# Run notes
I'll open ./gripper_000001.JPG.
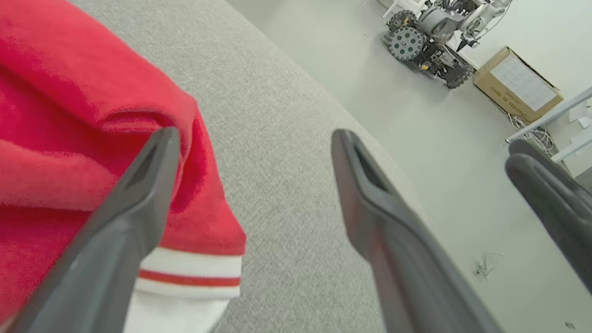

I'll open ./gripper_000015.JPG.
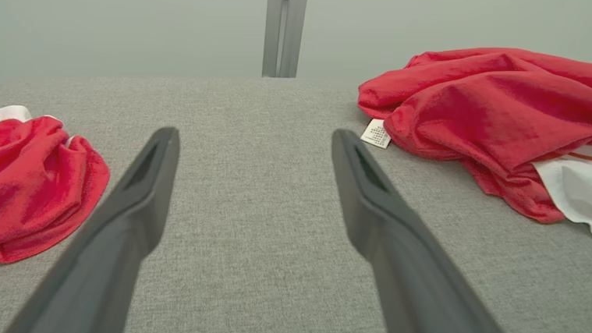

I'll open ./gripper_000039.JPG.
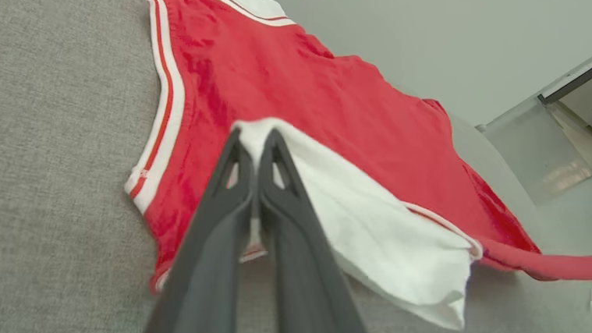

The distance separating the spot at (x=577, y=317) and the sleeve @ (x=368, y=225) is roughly 0.5 m.
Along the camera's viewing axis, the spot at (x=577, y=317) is 0.5 m out.
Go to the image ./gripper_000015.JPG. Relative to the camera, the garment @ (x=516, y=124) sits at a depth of 0.3 m.
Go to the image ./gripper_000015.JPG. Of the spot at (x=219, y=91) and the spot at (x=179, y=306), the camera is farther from the spot at (x=219, y=91).
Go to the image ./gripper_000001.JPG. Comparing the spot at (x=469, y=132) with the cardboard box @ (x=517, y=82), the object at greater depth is the cardboard box @ (x=517, y=82).
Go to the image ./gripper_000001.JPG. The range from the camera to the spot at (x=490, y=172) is 2.3 m.
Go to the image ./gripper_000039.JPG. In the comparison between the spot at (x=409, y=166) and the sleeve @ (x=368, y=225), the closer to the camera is the sleeve @ (x=368, y=225).
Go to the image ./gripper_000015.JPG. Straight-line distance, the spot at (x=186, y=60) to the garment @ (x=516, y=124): 0.6 m.
